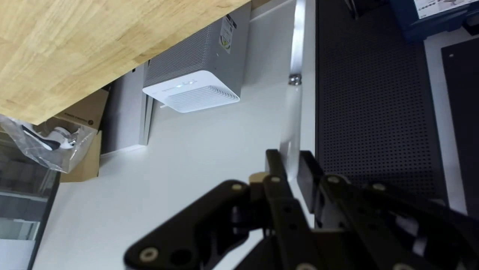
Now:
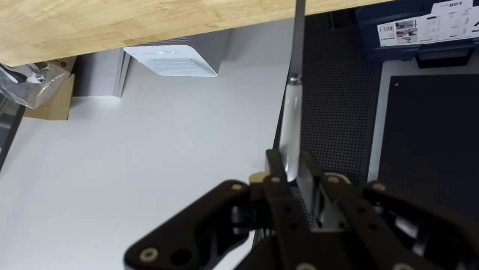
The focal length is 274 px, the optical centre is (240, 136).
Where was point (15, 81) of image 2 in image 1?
[50, 148]
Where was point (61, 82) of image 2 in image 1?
[90, 141]
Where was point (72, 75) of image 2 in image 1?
[99, 132]
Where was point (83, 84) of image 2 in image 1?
[110, 140]
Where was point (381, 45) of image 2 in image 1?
[420, 16]
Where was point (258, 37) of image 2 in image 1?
[275, 53]
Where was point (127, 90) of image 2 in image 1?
[152, 137]
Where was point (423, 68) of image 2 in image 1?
[476, 34]
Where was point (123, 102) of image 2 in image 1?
[150, 150]
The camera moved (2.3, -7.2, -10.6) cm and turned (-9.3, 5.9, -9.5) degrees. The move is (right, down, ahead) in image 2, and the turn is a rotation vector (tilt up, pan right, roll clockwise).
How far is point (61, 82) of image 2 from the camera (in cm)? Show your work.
Same point in image 1: (90, 141)
Lens distortion: small
With the camera's turn undone = (90, 141) rotated by (9.3, -5.9, 9.5) degrees = (53, 66)
Shift in y = 66 - 82 = -16 px
Pixels from centre = 66 - 136 = -70 px
Depth = (focal length × move down - pixels from centre × move ahead) / shift = (274 × (-7.2) - (-70) × (-10.6)) / (-16) = (-1972.8 - 742) / (-16) = -2714.8 / (-16) = 169.7 cm
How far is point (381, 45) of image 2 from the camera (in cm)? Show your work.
Same point in image 1: (420, 16)
Lens distortion: small
With the camera's turn undone = (420, 16) rotated by (9.3, -5.9, 9.5) degrees = (415, 0)
Shift in y = 0 - 45 = -45 px
Pixels from centre = 0 - 136 = -136 px
Depth = (focal length × move down - pixels from centre × move ahead) / shift = (274 × (-7.2) - (-136) × (-10.6)) / (-45) = (-1972.8 - 1441.6) / (-45) = -3414.4 / (-45) = 75.9 cm
